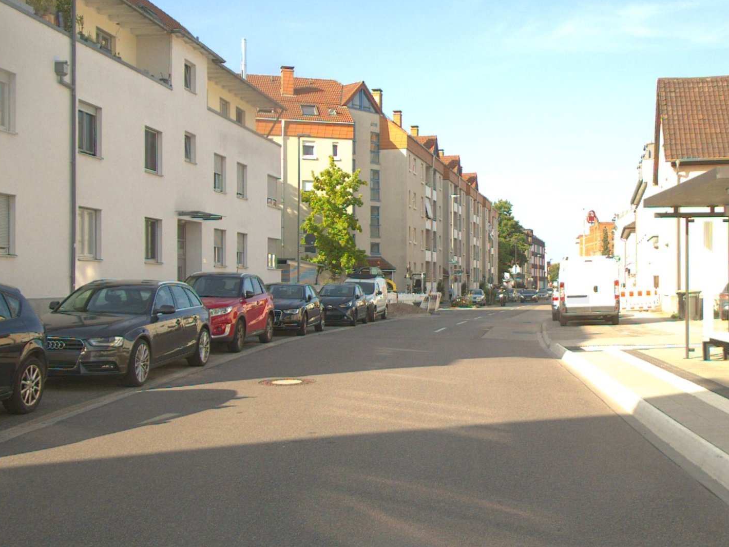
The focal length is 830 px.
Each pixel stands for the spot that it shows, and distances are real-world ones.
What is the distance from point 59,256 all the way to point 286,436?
15.6 m

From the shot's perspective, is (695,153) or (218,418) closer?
(218,418)

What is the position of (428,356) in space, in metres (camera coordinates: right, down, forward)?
(1.28, 1.56, 16.43)

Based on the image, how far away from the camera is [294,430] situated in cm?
831

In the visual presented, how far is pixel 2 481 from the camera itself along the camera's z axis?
6.48m

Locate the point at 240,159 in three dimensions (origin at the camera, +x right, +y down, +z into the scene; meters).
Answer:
(-5.08, -4.46, 34.43)

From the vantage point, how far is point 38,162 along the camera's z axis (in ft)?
68.7

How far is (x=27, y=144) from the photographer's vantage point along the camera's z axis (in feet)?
67.4

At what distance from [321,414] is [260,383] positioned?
124 inches

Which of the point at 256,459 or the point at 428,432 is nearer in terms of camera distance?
the point at 256,459

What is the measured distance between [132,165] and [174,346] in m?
13.6

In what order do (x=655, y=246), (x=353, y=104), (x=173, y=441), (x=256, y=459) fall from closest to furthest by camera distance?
1. (x=256, y=459)
2. (x=173, y=441)
3. (x=655, y=246)
4. (x=353, y=104)

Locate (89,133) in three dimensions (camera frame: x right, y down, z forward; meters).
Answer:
(-7.67, -3.73, 23.66)

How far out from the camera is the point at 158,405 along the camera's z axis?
10.3 meters

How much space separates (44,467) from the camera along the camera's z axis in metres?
6.92

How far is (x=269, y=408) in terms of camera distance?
9739 mm

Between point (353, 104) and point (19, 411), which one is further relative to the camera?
point (353, 104)

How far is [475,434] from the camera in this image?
8051 mm

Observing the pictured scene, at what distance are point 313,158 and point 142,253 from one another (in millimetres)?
35989

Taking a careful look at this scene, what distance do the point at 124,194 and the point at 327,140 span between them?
3731 cm

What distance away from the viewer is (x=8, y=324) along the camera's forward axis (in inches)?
360

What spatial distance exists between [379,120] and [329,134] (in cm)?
684

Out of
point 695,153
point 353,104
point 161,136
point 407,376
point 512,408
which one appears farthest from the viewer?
point 353,104
